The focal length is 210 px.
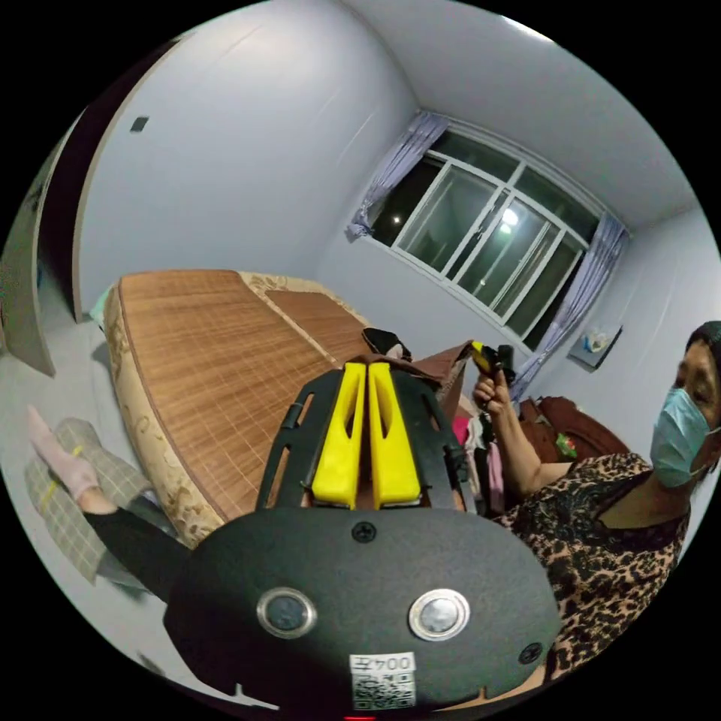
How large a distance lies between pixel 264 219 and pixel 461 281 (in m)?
2.209

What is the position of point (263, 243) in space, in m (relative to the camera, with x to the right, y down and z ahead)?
(-1.012, -1.264, 1.800)

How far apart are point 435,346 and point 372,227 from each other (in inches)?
70.16

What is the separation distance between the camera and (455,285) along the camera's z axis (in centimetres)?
218.8

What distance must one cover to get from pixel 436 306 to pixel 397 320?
1.666ft

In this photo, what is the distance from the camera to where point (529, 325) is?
6.418ft

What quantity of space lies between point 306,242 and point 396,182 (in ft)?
4.637

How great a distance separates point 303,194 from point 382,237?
3.791 ft

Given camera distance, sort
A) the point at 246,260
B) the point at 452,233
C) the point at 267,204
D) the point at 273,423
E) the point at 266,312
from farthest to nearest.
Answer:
the point at 452,233 > the point at 246,260 > the point at 267,204 > the point at 266,312 > the point at 273,423

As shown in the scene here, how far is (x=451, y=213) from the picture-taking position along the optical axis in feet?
6.623

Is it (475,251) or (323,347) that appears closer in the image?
(323,347)

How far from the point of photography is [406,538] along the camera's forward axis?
0.044 metres

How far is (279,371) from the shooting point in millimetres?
821

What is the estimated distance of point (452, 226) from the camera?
2065mm

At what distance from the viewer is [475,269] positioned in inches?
82.30

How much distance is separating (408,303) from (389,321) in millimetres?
326

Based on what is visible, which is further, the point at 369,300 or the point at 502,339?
the point at 369,300

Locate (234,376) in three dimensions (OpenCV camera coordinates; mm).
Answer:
(-458, 31, 672)

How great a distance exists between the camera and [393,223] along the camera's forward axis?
7.695 ft

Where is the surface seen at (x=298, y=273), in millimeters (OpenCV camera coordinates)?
(-849, -1233, 2538)

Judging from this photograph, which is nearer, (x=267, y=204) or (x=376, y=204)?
(x=267, y=204)

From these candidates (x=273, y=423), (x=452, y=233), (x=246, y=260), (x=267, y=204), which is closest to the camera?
(x=273, y=423)

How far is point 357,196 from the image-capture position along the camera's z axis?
88.42 inches
